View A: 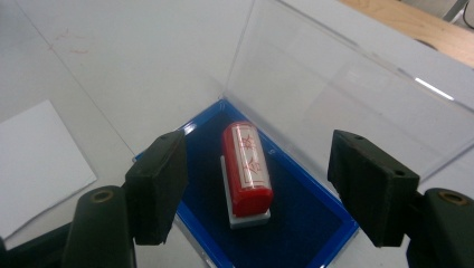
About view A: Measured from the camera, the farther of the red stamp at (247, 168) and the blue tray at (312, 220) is the blue tray.
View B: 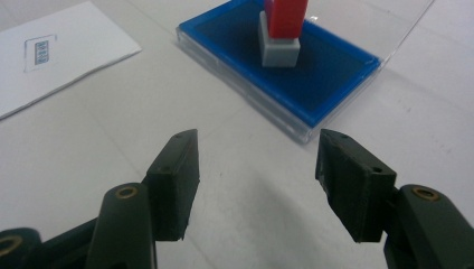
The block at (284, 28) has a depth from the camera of 6.0 inches.
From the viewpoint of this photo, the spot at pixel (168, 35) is 8.4 inches away.
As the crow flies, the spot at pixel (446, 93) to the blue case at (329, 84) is 3.8 inches.
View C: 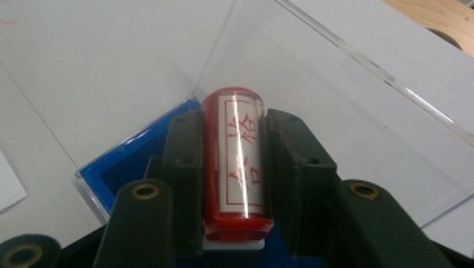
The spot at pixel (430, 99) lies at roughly 10.4 inches from the camera.
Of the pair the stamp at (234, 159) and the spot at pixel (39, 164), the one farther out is the spot at pixel (39, 164).
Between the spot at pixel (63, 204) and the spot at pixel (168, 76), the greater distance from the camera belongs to the spot at pixel (168, 76).
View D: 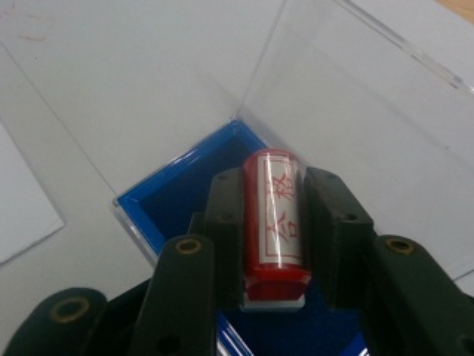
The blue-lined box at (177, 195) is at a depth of 6.7 inches.
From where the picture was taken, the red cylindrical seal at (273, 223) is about 3.5 inches away.
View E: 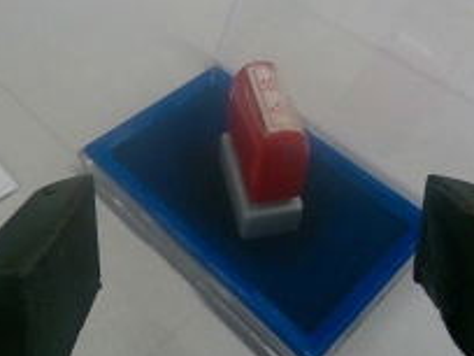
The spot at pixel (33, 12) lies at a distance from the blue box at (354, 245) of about 9.5 inches.
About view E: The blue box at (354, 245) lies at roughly 8.0 inches from the camera.
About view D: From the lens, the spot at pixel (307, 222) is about 3.6 inches away.
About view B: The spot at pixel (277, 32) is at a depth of 6.0 inches.
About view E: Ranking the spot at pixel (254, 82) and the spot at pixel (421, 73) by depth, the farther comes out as the spot at pixel (421, 73).
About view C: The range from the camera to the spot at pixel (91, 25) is 10.0 inches.
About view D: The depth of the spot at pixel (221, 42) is 9.5 inches.
